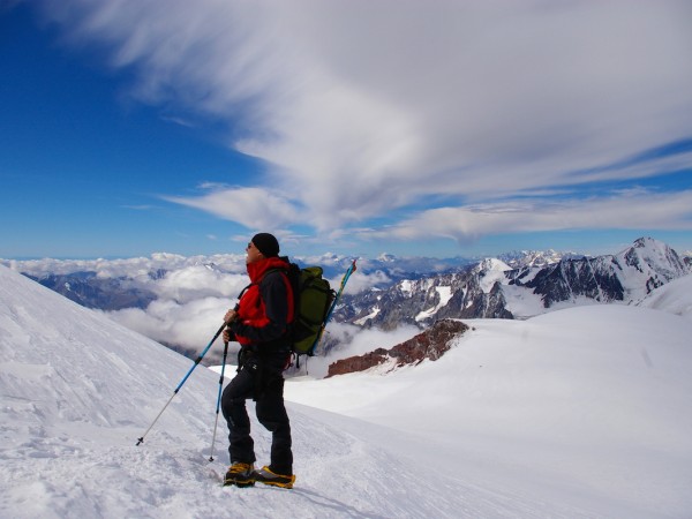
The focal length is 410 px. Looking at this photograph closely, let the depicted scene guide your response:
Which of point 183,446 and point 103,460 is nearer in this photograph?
point 103,460

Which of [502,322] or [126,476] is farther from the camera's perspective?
[502,322]

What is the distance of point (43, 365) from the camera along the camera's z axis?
22.2 feet

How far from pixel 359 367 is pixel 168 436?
60.4m

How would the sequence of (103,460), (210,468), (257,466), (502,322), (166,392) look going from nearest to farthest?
(103,460)
(210,468)
(257,466)
(166,392)
(502,322)

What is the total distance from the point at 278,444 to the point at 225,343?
1.62 metres

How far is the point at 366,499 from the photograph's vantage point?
6.48 m

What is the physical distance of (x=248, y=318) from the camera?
546 cm

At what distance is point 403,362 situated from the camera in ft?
183

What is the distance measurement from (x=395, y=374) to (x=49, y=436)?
48.8 metres

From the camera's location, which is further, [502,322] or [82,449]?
[502,322]

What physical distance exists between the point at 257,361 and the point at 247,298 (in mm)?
866

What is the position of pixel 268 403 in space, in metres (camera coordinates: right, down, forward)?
(-1.07, 1.97, 5.64)

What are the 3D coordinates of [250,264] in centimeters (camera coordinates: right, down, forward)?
(-134, 7, 580)

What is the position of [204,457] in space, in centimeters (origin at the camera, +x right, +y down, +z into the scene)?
(-213, 299, 621)

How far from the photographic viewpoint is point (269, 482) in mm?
5578

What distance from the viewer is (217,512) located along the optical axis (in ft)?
14.2

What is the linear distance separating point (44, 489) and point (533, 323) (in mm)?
52131

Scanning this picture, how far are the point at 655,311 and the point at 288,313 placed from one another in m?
54.6

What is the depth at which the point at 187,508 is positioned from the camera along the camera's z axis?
14.0ft

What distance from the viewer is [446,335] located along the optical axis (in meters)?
52.4

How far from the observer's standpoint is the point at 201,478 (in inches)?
205

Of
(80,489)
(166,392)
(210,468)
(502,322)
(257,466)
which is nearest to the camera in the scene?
(80,489)
